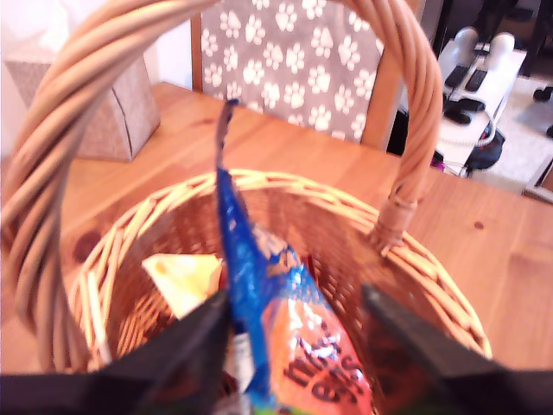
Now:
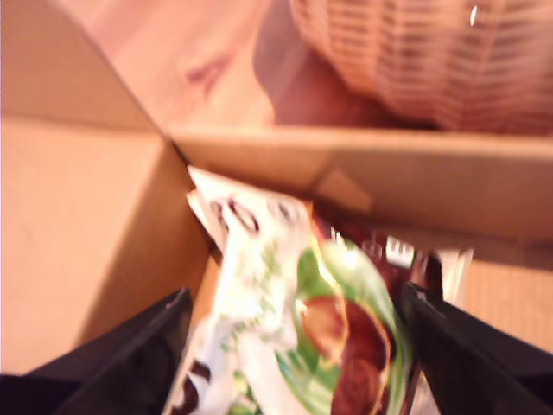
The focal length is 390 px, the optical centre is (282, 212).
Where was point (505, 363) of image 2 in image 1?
on the gripper
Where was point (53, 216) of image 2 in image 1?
out of view
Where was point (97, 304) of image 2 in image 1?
out of view
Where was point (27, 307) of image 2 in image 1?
out of view
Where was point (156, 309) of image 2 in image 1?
on the gripper
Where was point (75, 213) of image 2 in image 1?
out of view
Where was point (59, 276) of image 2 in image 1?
out of view
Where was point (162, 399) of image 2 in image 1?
on the gripper
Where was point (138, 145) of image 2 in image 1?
out of view
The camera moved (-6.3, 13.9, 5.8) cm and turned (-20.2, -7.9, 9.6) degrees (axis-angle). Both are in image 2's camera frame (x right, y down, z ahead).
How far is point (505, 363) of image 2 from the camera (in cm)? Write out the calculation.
Same point in image 1: it moves with the camera, so can't triangulate
Estimated depth ≈ 8.1 cm
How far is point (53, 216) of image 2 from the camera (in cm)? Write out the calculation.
Same point in image 1: out of view, so can't triangulate
Estimated depth ≈ 14.0 cm
